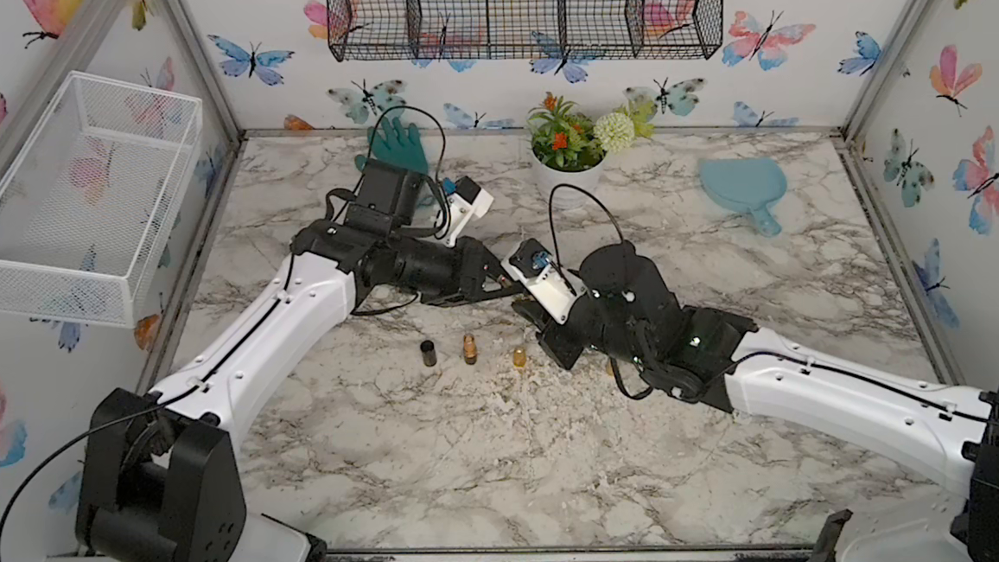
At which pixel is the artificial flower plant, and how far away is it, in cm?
(562, 137), 100.3 cm
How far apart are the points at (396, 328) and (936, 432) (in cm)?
70.6
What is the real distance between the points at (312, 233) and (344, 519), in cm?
42.6
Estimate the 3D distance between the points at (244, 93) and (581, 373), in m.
0.783
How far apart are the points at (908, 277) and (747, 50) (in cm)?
46.6
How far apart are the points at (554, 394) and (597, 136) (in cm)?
39.5
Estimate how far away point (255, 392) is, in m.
0.479
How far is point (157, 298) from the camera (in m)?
1.048
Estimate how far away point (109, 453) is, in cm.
42.5
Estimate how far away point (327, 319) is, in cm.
56.0
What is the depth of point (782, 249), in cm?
106.7
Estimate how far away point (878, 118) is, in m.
1.208
